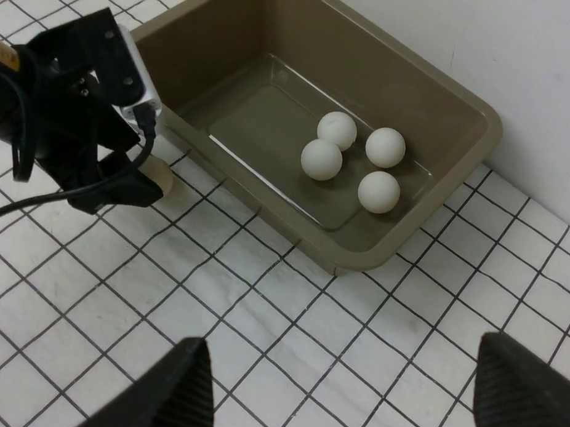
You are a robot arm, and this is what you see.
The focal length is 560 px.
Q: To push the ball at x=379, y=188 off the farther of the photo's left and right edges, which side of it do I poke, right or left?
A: right
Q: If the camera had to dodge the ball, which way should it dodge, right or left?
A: left
